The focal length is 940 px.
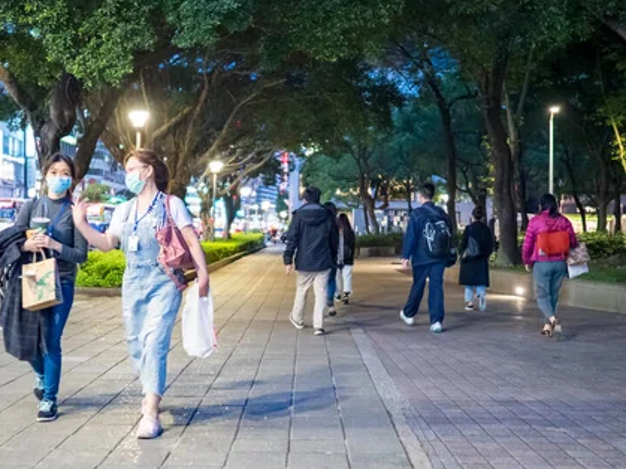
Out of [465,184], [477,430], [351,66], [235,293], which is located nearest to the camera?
[477,430]

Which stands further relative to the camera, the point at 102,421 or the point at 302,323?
the point at 302,323

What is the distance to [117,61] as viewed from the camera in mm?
14749

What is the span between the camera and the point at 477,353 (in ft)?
33.6

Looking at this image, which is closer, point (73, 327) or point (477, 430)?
point (477, 430)

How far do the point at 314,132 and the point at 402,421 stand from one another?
24.4 meters

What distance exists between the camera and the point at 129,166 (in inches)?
236

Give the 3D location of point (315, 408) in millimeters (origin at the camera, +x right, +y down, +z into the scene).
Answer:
(22, 1272, 6866)

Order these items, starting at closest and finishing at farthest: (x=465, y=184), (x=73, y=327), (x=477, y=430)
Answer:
(x=477, y=430) < (x=73, y=327) < (x=465, y=184)

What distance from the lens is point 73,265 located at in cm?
642

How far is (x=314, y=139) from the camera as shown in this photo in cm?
3096

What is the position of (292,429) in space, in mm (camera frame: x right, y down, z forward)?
(-136, 1273, 6122)

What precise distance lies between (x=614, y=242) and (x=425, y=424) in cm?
2486

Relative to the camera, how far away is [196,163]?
33.8 m

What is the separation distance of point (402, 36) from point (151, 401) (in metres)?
21.3

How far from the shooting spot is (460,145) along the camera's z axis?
4761 centimetres

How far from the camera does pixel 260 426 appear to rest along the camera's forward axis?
20.4ft

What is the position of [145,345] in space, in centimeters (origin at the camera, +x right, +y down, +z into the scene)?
(-105, 70, 584)

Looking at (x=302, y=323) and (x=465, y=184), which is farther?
(x=465, y=184)

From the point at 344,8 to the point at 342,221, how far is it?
11.9 feet

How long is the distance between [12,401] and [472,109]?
130ft

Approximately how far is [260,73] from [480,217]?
1295 centimetres

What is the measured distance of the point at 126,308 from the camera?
5.92 metres
